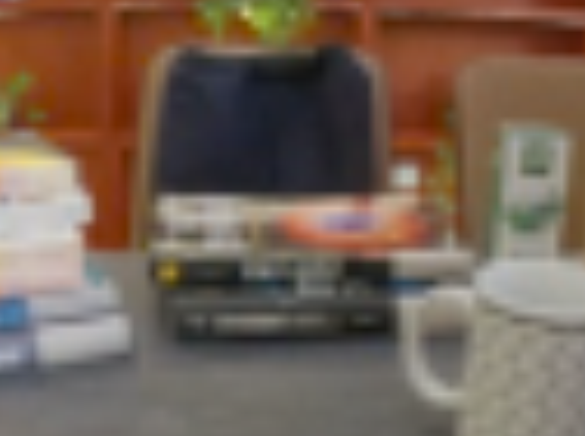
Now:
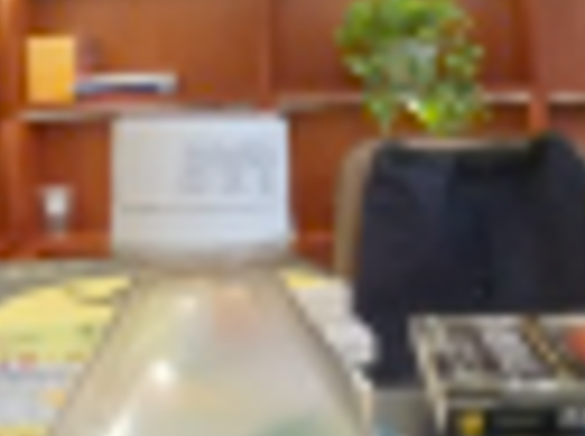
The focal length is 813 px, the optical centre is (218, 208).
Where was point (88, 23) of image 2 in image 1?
out of view
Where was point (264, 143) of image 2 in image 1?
out of view
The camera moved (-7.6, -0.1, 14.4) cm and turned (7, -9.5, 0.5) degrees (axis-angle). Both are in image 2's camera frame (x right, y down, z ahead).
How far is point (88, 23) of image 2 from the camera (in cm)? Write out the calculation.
Same point in image 1: out of view, so can't triangulate
Depth by eye ≈ 263.8 cm
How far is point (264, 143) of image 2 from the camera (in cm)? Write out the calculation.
Same point in image 1: out of view, so can't triangulate
Depth by eye ≈ 12.1 cm
